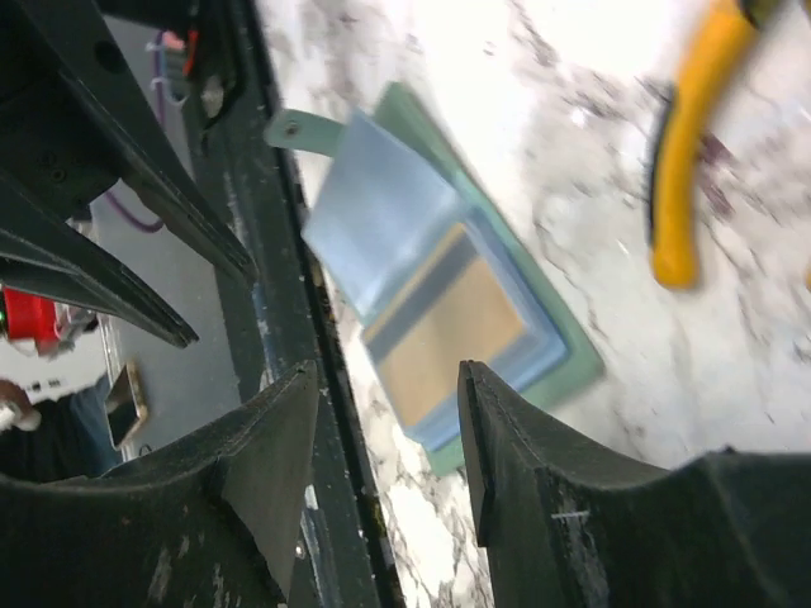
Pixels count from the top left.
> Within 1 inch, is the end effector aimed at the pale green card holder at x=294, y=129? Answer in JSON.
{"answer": false}
